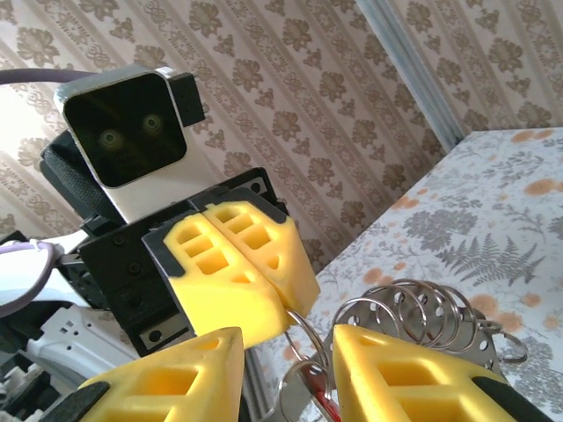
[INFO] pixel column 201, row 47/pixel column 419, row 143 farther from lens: Pixel column 419, row 143.
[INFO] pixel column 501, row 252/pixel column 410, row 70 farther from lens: Pixel column 410, row 70.
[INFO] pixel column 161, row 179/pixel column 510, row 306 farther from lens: Pixel column 510, row 306.
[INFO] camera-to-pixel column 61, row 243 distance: 322 millimetres.
